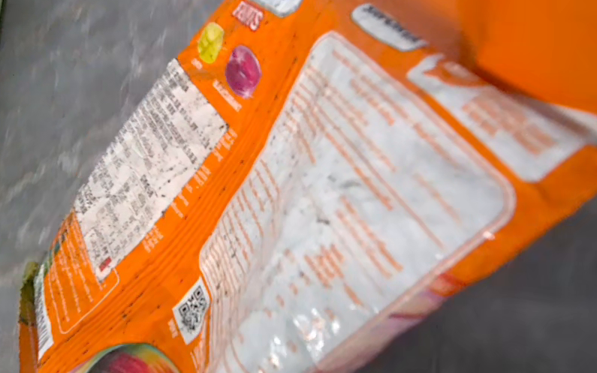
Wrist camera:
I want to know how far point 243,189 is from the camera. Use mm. 141
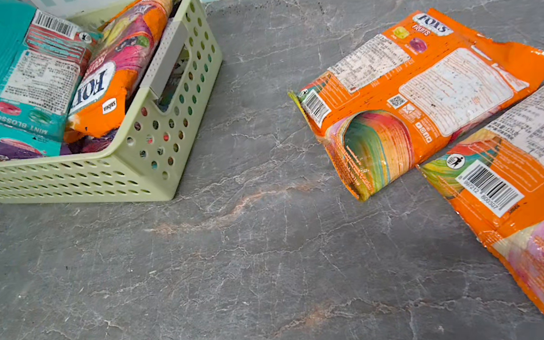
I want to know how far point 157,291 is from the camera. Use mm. 272
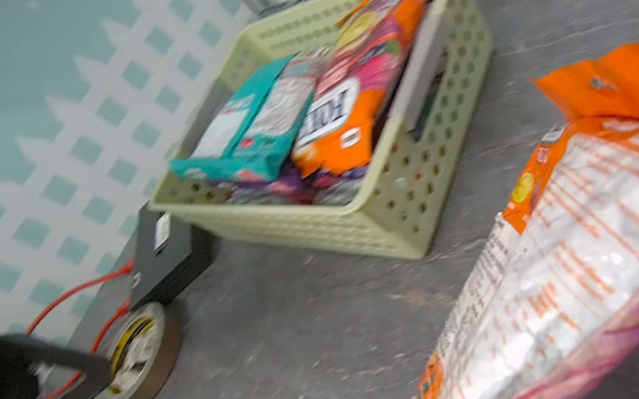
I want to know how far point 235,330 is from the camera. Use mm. 456
